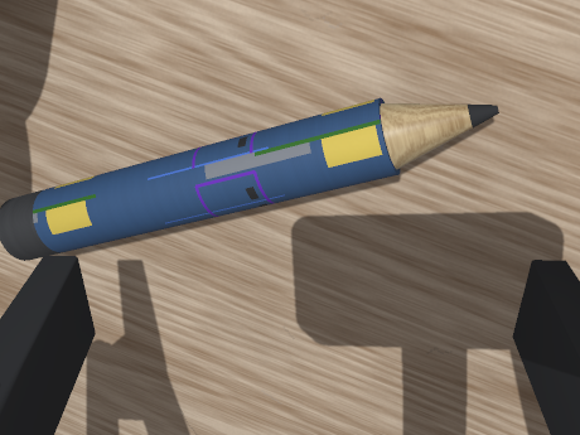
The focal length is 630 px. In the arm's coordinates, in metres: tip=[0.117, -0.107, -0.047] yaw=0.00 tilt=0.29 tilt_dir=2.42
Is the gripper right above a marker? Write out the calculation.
Marker: at (233, 175)
Spot straight below the gripper: (324, 254)
Gap right in the image ≈ -0.018 m
Gap up in the image ≈ 0.026 m
Image right, in the arm's axes = (cos(yaw), sin(yaw)) = (cos(0.00), sin(0.00)) = (1.000, 0.000)
Image up, in the arm's axes = (-sin(yaw), cos(yaw)) = (0.000, 1.000)
Move = gap right · image right + gap up · image up = -0.018 · (1.000, 0.000) + 0.026 · (0.000, 1.000) = (-0.018, 0.026) m
New position = tip + move = (0.117, -0.107) + (-0.018, 0.026) = (0.099, -0.081) m
Length of the move = √((-0.018)² + 0.026²) = 0.032 m
Lined up (within 0.02 m)? 0.032 ≥ 0.02, so no
